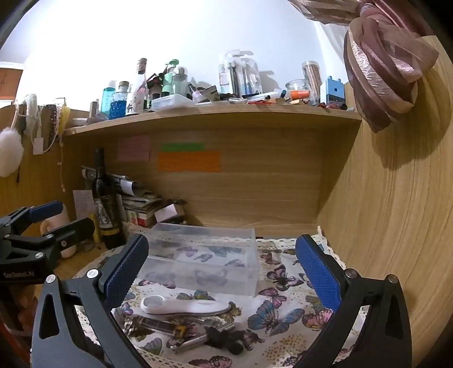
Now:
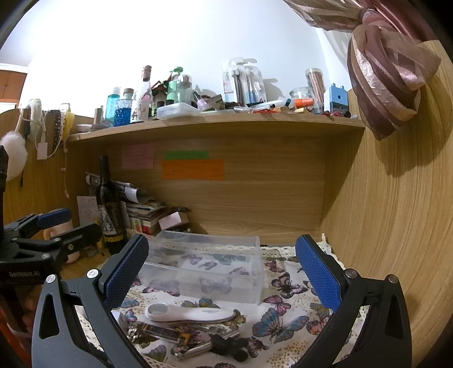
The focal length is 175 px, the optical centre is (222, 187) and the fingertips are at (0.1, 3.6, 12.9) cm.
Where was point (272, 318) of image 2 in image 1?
[267, 310]
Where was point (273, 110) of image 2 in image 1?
[268, 101]
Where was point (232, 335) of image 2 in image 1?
[227, 328]
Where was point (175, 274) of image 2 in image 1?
[171, 266]
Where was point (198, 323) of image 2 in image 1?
[193, 316]
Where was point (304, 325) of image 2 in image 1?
[299, 318]
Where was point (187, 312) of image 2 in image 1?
[183, 305]
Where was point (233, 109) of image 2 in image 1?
[228, 100]
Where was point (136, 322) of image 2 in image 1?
[132, 315]
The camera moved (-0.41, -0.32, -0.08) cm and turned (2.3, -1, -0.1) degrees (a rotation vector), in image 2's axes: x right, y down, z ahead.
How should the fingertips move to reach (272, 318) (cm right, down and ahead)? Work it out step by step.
Same point in image 1: (267, 310)
Lens distortion: too large to triangulate
Estimated depth ≈ 23.4 cm
Right of the camera ≈ 8.8 cm
Down from the camera ≈ 23.0 cm
From the fingertips = (right, down, depth) - fingertips = (8.8, 23.0, 23.4) - (0.1, 3.6, 12.9) = (8.7, 19.4, 10.5) cm
Between the fingers? no
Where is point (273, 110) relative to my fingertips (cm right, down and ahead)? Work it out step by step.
Same point in image 1: (268, 101)
Lens distortion: too large to triangulate
Estimated depth ≈ 28.4 cm
Right of the camera ≈ 9.3 cm
Down from the camera ≈ -13.9 cm
From the fingertips = (right, down, depth) - fingertips = (9.3, -13.9, 28.4) - (0.1, 3.6, 12.9) = (9.2, -17.5, 15.5) cm
Between the fingers? no
